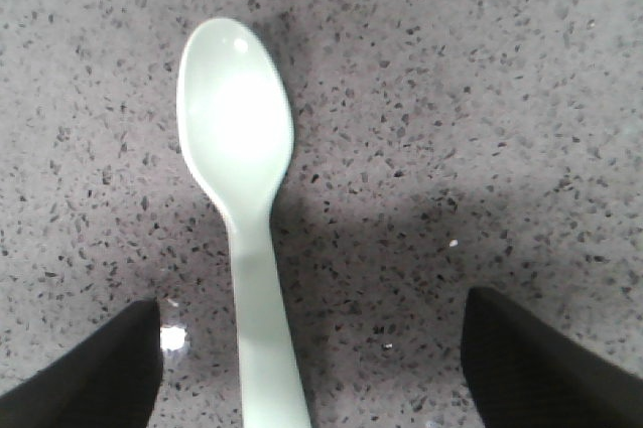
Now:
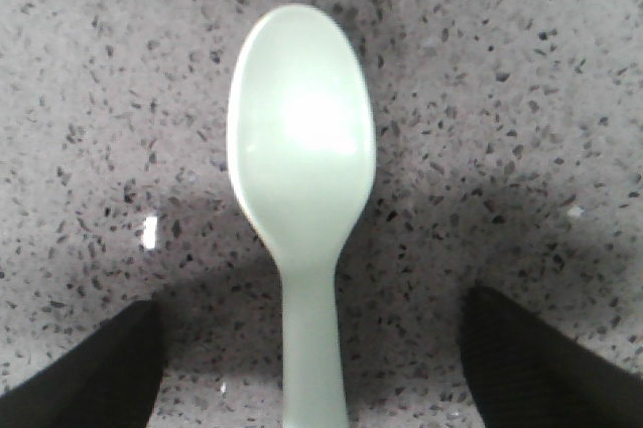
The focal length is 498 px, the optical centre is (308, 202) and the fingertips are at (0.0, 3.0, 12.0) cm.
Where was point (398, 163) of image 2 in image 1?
[315, 136]
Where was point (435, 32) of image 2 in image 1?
[330, 36]
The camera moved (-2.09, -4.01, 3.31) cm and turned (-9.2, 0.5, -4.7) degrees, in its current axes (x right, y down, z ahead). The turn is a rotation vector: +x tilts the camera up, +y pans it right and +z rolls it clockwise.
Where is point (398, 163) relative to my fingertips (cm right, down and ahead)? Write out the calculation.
Match in image 1: (315, 136)
Lens distortion: small
Corrected for the turn = (315, 136) rotated by (9.2, -0.5, 4.7) degrees = (320, 53)
Parallax in y = 53 - 163 = -110 px
Pixels from centre = 53 - 202 = -149 px
Depth = (focal length * move down - pixels from centre * move ahead) / parallax = (498 * (-4.01) - (-149) * 3.31) / (-110) = (-1996.98 - (-493.19)) / (-110) = -1503.79 / (-110) = 13.7 cm
Right of the camera = (x - centre x) * depth / focal length = (398 - 308) * 13.7 / 498 = 2.5 cm
Down from the camera = (y - centre y) * depth / focal length = (163 - 202) * 13.7 / 498 = -1.1 cm
From the fingertips = (right, down, depth) - fingertips = (2.5, -1.1, 13.7) - (0.0, 3.0, 12.0) = (2.5, -4.1, 1.7) cm
Between the fingers? no
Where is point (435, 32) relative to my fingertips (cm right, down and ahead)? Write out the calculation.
Match in image 1: (330, 36)
Lens distortion: small
Corrected for the turn = (330, 36) rotated by (9.2, -0.5, 4.7) degrees = (345, -56)
Parallax in x = 345 - 435 = -90 px
Pixels from centre = 345 - 308 = 37 px
Depth = (focal length * move right - pixels from centre * move ahead) / parallax = (498 * (-2.09) - 37 * 3.31) / (-90) = (-1040.82 - 122.47) / (-90) = -1163.29 / (-90) = 12.9 cm
Right of the camera = (x - centre x) * depth / focal length = (435 - 308) * 12.9 / 498 = 3.3 cm
Down from the camera = (y - centre y) * depth / focal length = (32 - 202) * 12.9 / 498 = -4.4 cm
From the fingertips = (right, down, depth) - fingertips = (3.3, -4.4, 12.9) - (0.0, 3.0, 12.0) = (3.3, -7.4, 0.9) cm
Between the fingers? no
